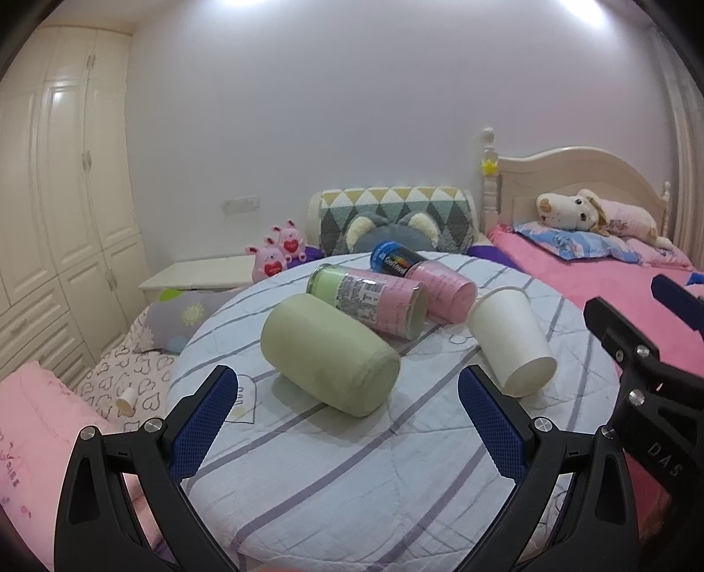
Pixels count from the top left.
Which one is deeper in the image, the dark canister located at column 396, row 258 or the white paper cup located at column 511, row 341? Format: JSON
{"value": "dark canister"}
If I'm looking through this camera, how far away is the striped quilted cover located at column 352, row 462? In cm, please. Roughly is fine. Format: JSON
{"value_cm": 16}
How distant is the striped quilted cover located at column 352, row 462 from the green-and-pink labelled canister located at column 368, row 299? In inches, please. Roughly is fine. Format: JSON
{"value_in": 6}
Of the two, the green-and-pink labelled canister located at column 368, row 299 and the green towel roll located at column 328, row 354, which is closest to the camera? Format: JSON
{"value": "green towel roll"}
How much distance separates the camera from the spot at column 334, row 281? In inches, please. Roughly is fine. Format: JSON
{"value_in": 12}
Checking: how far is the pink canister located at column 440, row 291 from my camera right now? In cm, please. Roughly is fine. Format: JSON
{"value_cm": 30}
